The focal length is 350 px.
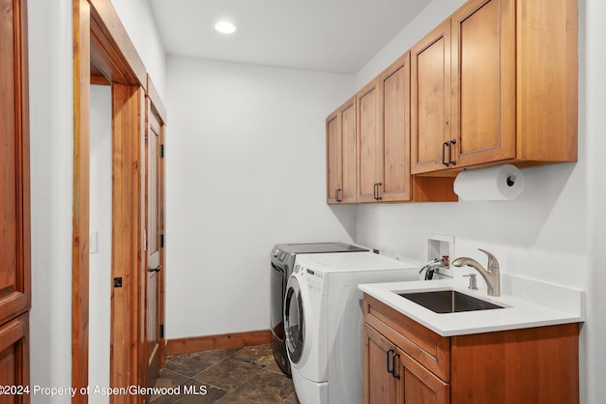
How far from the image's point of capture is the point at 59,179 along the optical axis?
0.98 m

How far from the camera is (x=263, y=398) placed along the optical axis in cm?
240

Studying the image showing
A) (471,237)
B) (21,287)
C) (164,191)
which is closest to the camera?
(21,287)

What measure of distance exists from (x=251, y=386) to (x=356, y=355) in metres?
0.92

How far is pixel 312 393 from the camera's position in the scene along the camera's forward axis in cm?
210

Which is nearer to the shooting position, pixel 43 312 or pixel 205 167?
pixel 43 312

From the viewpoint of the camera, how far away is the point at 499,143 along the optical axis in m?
1.40

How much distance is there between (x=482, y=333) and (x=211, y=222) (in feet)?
8.20

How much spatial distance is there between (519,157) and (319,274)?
4.04 ft

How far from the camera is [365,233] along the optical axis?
3432mm

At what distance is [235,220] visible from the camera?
3.34 m

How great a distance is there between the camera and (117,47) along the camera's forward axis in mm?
1524

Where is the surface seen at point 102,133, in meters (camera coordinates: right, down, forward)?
(-1.10, -0.37, 1.94)

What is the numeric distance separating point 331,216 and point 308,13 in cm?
184

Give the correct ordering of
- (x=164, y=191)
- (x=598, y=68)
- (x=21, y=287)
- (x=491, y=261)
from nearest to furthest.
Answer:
1. (x=21, y=287)
2. (x=598, y=68)
3. (x=491, y=261)
4. (x=164, y=191)

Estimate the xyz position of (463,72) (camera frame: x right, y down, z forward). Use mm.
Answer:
(734, -590, 1616)

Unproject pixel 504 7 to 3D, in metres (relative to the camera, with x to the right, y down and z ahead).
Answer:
(0.79, -0.76, 1.38)

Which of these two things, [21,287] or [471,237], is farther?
[471,237]

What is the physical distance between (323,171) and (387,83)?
4.48 feet

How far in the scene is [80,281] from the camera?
1080 millimetres

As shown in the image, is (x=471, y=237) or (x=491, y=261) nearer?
(x=491, y=261)

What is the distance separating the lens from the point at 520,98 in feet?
4.36

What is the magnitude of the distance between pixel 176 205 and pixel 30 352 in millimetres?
2323
